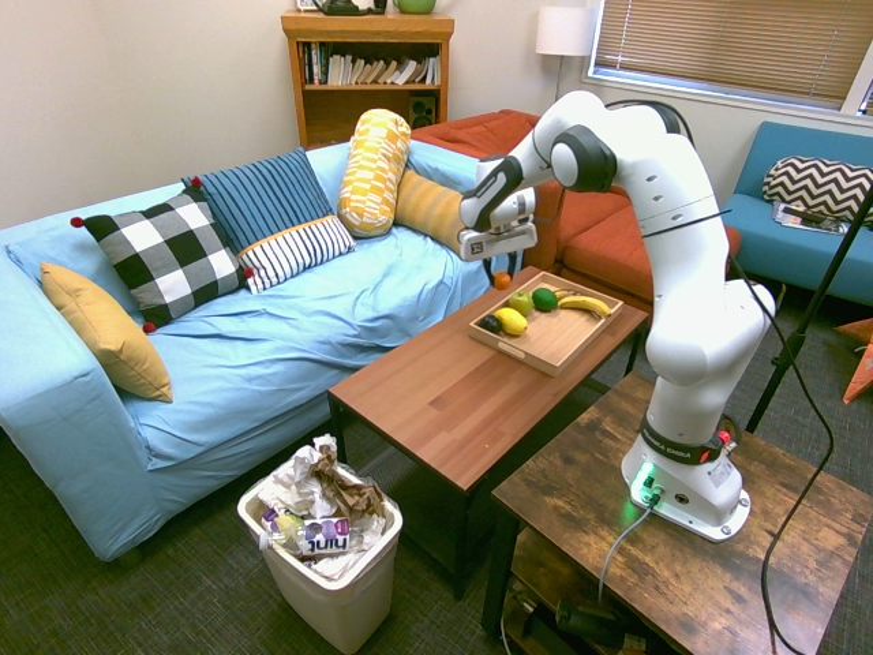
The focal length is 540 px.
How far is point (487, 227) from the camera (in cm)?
119.8
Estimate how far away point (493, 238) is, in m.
1.375
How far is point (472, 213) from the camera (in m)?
1.191
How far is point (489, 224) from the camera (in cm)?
119.4
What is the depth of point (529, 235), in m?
1.392
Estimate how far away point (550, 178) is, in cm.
104.3
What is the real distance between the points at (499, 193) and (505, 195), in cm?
1.4
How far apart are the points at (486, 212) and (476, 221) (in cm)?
4.2
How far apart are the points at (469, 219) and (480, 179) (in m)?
0.132
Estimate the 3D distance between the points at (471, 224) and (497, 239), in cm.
18.5
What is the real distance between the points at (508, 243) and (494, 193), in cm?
29.1
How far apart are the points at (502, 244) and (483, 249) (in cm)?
5.1
